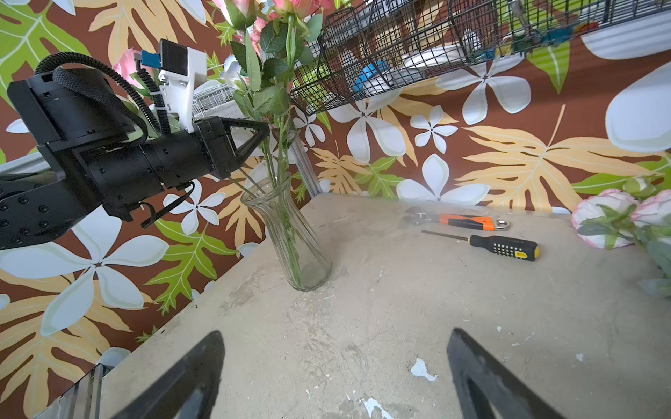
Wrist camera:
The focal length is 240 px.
In this image, is the screwdriver less than 20 cm from the tips of the fingers?

no

How far ahead of the fingertips is the vase, measured along the gripper's pointing direction?

~30.6 cm

Is the vase left or right of the robot hand?

left

